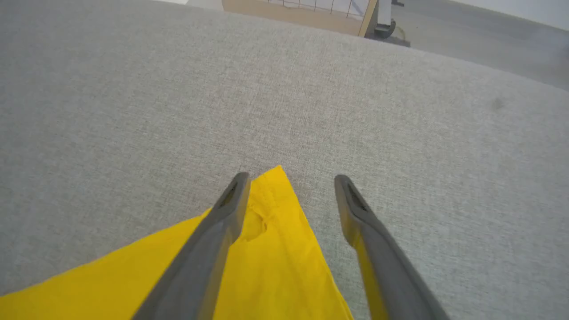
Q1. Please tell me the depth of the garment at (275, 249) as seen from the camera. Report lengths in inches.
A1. 4.8 inches

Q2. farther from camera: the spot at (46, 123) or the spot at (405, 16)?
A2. The spot at (405, 16)

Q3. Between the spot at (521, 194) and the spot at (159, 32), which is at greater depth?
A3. The spot at (159, 32)

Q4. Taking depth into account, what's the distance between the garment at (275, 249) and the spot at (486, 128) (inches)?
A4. 7.3 inches

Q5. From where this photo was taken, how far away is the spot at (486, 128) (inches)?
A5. 6.6 inches

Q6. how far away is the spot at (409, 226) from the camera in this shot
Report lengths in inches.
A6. 5.2 inches

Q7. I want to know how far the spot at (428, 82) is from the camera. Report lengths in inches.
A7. 7.5 inches

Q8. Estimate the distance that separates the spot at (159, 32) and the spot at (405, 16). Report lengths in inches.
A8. 34.6 inches

